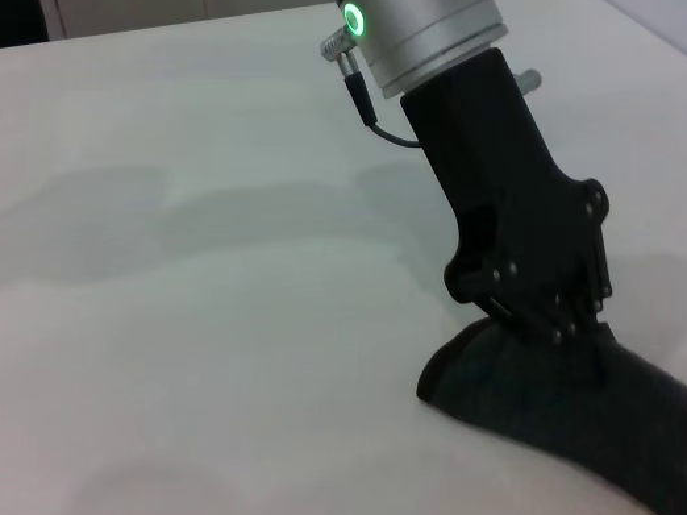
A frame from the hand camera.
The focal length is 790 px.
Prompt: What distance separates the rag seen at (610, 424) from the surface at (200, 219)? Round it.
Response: It's about 27 centimeters.

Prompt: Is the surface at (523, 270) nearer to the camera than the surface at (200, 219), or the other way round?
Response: Pretty sure it's the surface at (523, 270).

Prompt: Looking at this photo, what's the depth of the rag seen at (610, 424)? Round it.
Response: Somewhere near 34 centimeters.

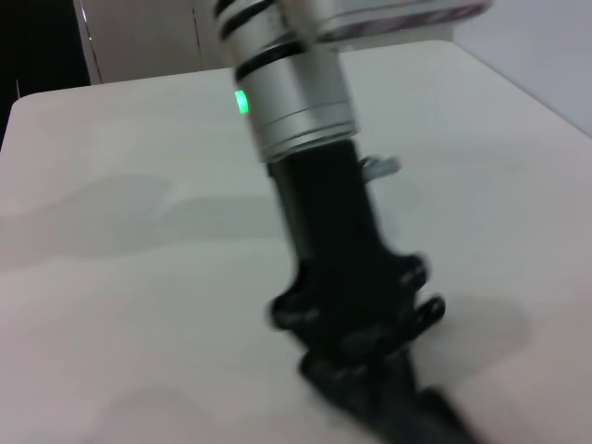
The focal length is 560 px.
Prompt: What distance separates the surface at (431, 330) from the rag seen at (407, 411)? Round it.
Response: It's about 10 centimeters.

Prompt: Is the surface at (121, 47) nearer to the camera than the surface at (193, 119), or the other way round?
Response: Pretty sure it's the surface at (193, 119).

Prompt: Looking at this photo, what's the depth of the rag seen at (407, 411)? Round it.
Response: Somewhere near 29 centimeters.

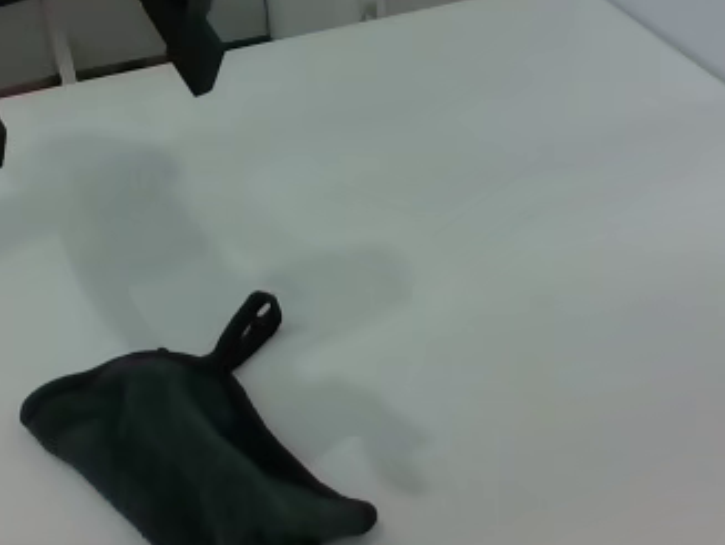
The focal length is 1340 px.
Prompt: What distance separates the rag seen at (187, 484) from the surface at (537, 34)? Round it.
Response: It's about 42 centimeters.

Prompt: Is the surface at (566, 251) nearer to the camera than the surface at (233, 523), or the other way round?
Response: Pretty sure it's the surface at (233, 523).

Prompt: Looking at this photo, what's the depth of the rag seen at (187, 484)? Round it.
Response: Somewhere near 46 centimeters.

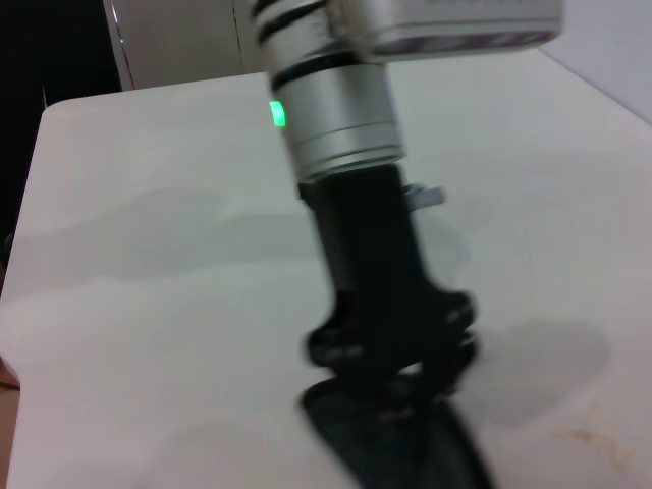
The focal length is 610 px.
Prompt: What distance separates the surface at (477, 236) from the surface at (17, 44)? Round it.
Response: It's about 104 centimeters.

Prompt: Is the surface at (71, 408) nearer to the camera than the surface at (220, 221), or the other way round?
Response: Pretty sure it's the surface at (71, 408).

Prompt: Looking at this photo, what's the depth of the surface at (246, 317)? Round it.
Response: Somewhere near 42 centimeters.

